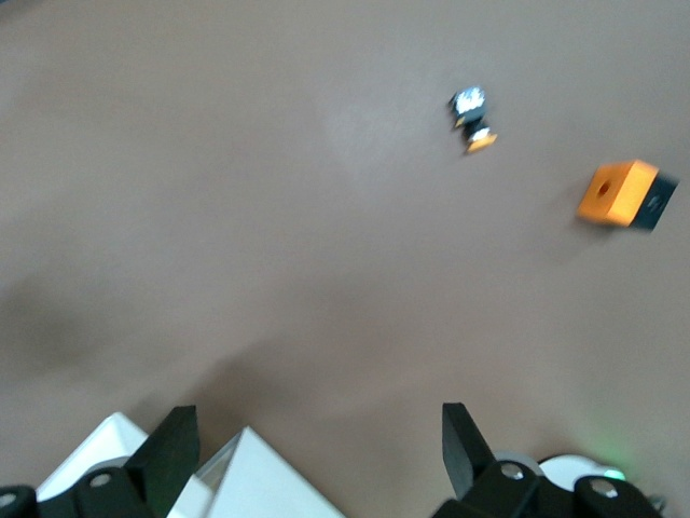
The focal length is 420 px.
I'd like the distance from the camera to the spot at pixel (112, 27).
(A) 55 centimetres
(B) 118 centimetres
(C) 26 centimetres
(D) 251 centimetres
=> A
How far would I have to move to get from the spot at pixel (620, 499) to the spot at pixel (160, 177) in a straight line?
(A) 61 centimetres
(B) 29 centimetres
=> A
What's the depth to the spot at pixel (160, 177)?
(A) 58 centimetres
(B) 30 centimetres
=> A
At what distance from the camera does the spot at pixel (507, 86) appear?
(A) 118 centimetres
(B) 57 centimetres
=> B
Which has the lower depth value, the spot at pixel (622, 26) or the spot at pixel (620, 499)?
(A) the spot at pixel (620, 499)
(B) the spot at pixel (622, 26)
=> A
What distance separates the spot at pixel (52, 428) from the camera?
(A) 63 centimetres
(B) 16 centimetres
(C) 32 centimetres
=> A
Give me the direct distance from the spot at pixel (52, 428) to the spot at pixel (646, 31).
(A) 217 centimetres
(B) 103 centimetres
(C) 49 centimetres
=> B
